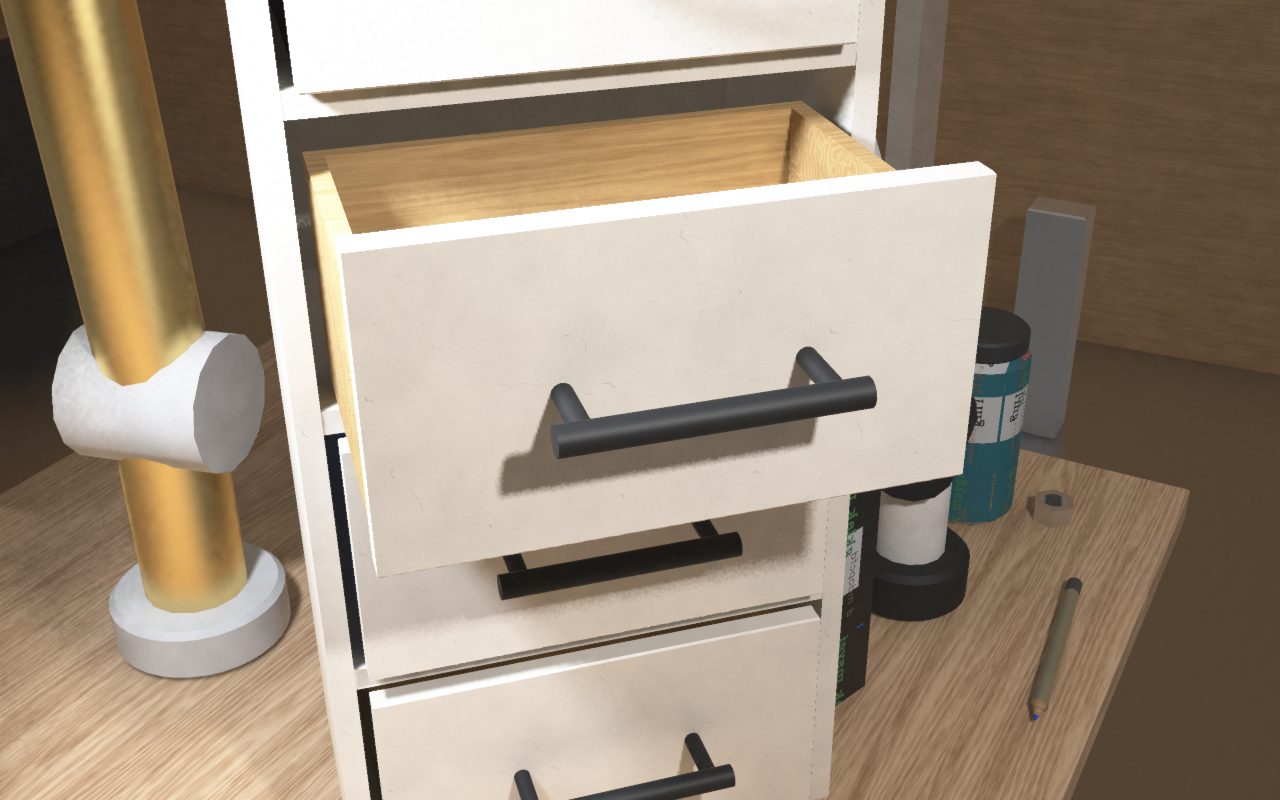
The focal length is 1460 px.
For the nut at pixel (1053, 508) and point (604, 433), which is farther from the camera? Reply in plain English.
My answer is the nut at pixel (1053, 508).
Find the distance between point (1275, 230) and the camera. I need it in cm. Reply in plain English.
Maybe 308.2 cm.
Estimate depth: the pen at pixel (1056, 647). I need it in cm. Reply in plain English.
The pen at pixel (1056, 647) sits about 88.7 cm away.
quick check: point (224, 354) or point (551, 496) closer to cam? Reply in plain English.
Point (551, 496) is nearer the lens.
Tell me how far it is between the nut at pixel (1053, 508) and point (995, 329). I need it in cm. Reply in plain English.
About 13.9 cm apart.
